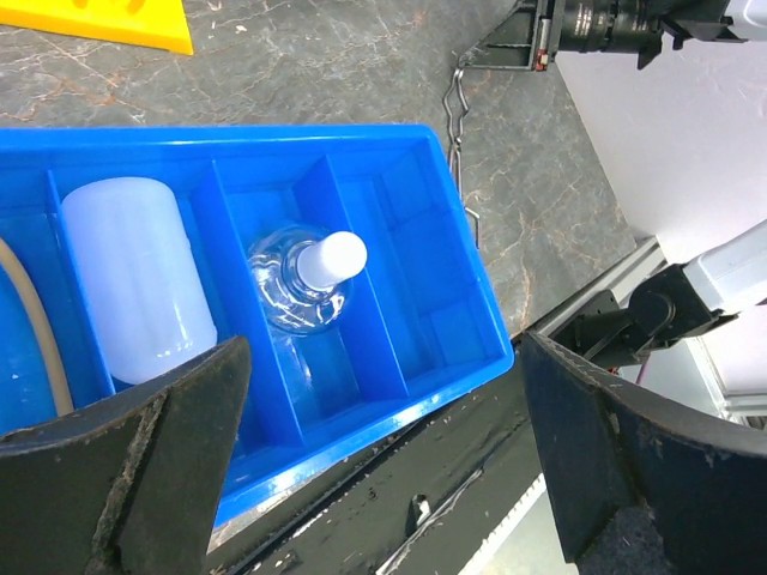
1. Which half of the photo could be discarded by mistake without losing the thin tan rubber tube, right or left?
Right.
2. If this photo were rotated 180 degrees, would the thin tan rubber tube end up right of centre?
Yes.
